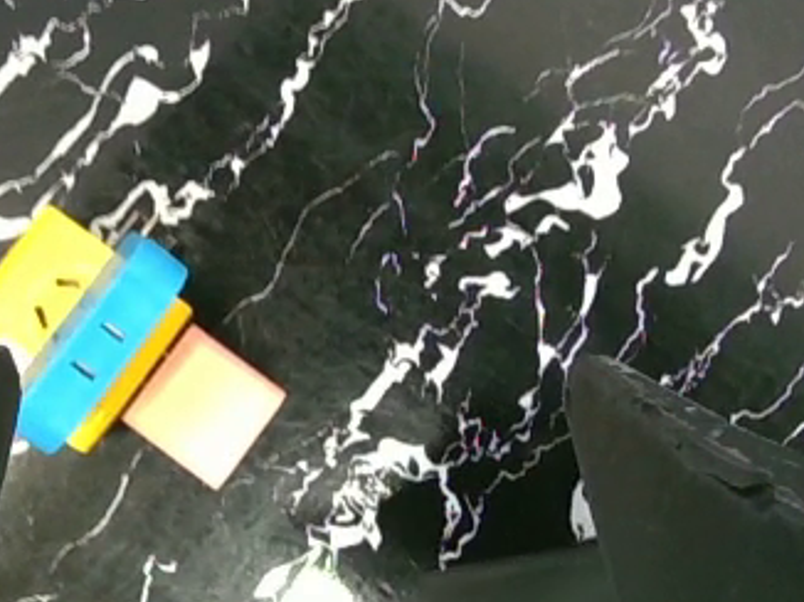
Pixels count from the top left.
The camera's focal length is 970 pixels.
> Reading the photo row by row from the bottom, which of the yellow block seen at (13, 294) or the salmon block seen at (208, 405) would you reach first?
the salmon block
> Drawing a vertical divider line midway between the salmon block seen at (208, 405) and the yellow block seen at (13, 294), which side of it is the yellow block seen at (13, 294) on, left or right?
left
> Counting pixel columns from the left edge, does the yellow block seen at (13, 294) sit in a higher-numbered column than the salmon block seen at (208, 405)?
no
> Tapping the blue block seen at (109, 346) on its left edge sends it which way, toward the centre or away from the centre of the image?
toward the centre
